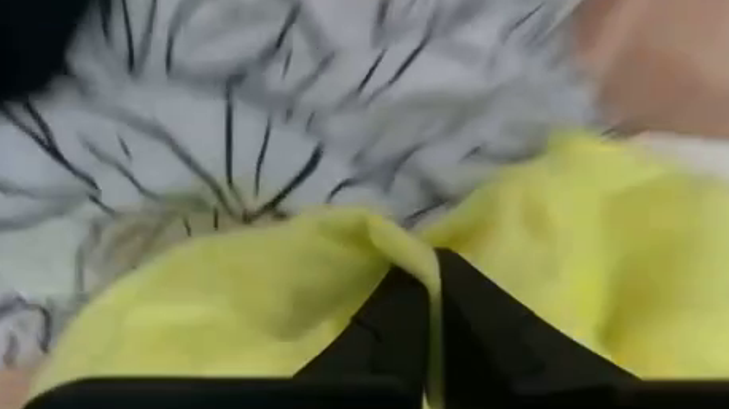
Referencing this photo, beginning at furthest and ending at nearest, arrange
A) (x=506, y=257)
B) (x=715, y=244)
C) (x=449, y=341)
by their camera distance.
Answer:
(x=715, y=244), (x=506, y=257), (x=449, y=341)

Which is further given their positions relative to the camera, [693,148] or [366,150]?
[693,148]

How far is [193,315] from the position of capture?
0.124 metres

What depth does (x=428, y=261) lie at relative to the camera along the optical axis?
0.318 ft

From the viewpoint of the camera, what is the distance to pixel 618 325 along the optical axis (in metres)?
0.150

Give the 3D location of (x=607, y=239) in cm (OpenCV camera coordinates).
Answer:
(6.9, 1.0, 14.6)

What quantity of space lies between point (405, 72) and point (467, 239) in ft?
0.158

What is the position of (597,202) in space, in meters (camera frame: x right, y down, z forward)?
(0.065, 0.000, 0.143)

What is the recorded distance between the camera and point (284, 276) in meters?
0.119

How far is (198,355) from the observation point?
0.122m

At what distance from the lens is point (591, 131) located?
16.4cm

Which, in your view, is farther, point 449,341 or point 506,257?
point 506,257

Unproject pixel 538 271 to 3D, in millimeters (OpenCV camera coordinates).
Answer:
(41, 16, 120)

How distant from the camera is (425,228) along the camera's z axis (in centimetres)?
13.3

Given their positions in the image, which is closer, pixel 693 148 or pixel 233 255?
pixel 233 255

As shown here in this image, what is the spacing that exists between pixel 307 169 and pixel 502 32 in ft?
0.223

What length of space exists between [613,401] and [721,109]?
183 mm

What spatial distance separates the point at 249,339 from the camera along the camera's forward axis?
0.121 metres

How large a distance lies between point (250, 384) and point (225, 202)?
10.7cm

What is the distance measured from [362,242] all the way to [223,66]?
0.185 ft

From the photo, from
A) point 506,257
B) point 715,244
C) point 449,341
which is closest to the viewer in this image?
point 449,341

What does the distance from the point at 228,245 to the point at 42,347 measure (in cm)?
11.1

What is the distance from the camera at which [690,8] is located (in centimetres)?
16.6
